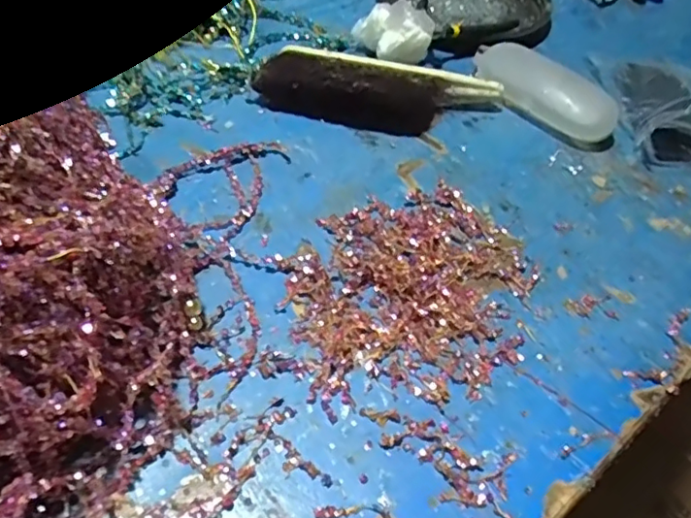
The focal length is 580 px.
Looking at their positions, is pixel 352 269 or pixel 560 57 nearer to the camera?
pixel 352 269

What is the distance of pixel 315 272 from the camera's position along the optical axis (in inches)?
17.50

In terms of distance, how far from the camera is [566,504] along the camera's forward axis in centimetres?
35.3

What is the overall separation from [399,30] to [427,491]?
1.476 feet

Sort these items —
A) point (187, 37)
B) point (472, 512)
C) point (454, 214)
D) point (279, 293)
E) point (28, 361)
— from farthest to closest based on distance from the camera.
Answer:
point (187, 37)
point (454, 214)
point (279, 293)
point (472, 512)
point (28, 361)

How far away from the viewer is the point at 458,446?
1.212ft

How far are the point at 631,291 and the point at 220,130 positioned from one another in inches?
15.57

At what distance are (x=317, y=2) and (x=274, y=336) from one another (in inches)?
20.27

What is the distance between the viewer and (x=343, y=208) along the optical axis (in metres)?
0.502

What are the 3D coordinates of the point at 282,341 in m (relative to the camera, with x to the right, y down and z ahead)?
(-0.044, 0.059, 0.411)

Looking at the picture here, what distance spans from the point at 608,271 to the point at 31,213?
1.378 ft

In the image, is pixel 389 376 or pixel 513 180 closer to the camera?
pixel 389 376

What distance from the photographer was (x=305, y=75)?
0.560 metres

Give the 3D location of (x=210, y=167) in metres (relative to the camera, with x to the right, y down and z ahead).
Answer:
(-0.122, -0.083, 0.523)

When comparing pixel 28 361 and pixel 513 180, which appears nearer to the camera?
pixel 28 361

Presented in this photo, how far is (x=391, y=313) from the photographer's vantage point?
1.400ft

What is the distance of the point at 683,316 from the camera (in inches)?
17.73

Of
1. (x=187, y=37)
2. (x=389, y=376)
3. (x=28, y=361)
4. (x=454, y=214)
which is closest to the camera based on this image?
(x=28, y=361)

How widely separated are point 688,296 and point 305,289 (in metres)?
0.307

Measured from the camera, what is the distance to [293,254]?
0.466m

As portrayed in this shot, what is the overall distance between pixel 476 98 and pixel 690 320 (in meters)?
0.300

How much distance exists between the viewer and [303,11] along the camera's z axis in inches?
28.93

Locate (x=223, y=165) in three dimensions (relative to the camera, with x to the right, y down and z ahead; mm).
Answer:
(-110, -85, 525)
